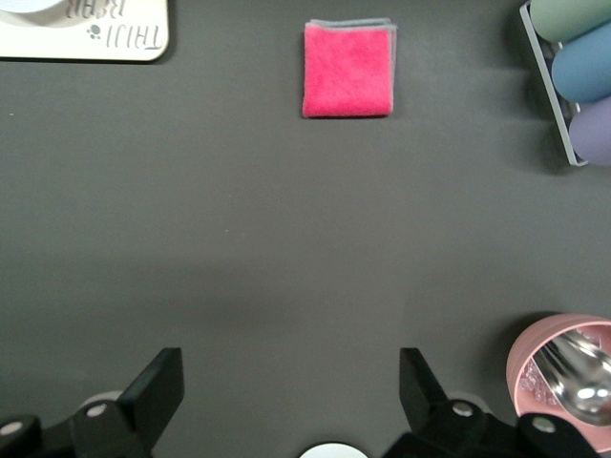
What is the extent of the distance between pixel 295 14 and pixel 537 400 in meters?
0.64

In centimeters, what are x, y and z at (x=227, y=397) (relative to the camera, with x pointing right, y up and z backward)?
(-13.5, -27.9, -61.4)

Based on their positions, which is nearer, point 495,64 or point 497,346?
point 495,64

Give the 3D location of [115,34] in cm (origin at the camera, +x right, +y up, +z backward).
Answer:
(-26.6, 27.0, -50.6)

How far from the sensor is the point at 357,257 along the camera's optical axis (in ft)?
1.81

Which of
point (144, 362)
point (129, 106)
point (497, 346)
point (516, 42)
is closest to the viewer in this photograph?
point (516, 42)

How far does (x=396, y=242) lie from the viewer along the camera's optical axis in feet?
1.79

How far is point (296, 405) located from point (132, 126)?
1.661 feet

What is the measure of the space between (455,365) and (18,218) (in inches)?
28.33

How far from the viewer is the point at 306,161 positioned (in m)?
0.53

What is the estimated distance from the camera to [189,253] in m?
0.57

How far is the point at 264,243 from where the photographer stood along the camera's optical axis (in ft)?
1.83

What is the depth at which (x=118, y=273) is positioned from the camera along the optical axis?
1.893 feet

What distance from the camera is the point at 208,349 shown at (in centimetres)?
59.8

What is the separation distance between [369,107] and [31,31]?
48.0 centimetres

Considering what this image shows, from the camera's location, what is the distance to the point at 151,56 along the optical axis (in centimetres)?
50.8

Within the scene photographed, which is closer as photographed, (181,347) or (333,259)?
(333,259)
